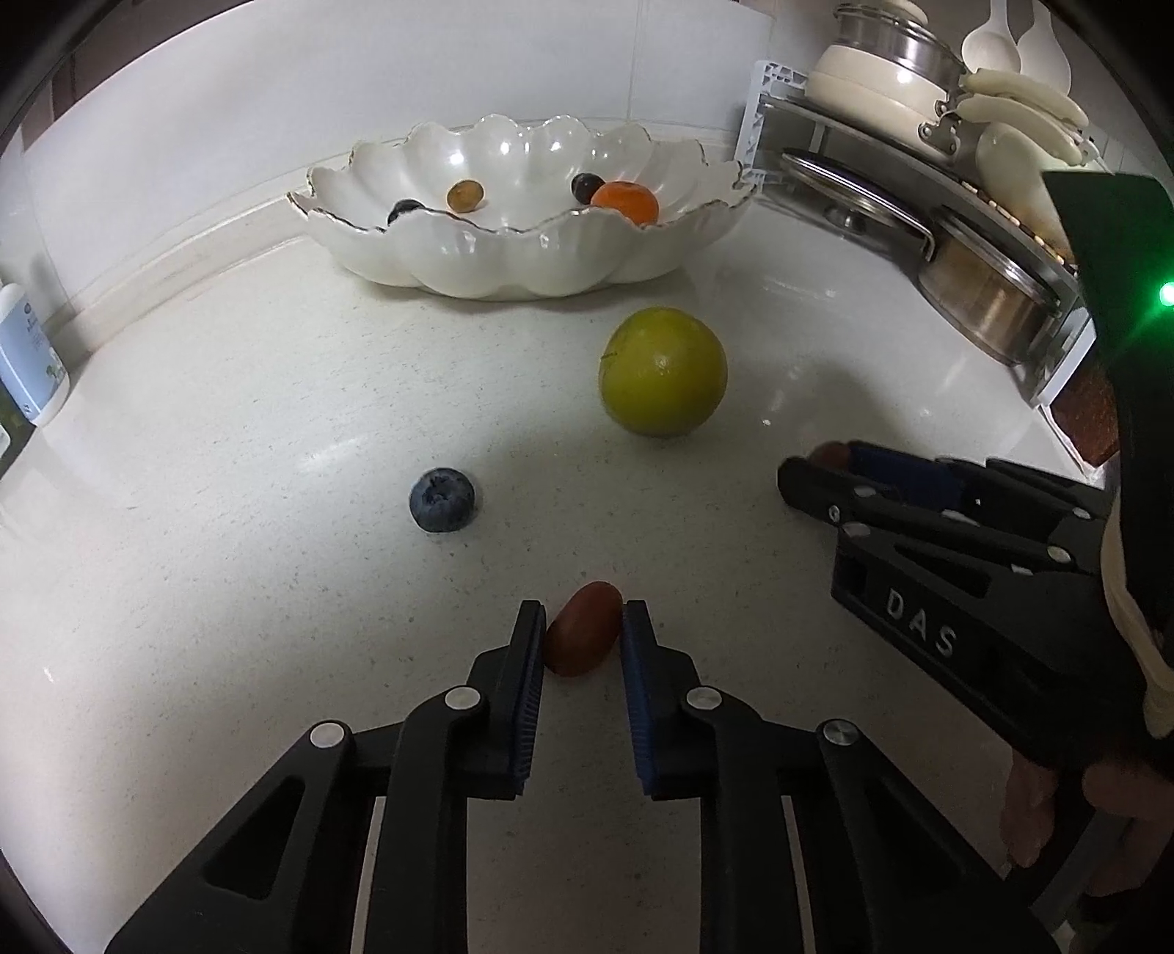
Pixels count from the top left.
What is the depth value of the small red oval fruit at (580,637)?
Approximately 11.6cm
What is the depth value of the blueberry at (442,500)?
Approximately 13.8cm
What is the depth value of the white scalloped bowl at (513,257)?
Approximately 16.6cm
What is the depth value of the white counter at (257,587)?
Approximately 12.8cm
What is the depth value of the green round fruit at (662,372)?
Approximately 14.5cm
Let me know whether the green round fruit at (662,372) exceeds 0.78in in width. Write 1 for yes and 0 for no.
1
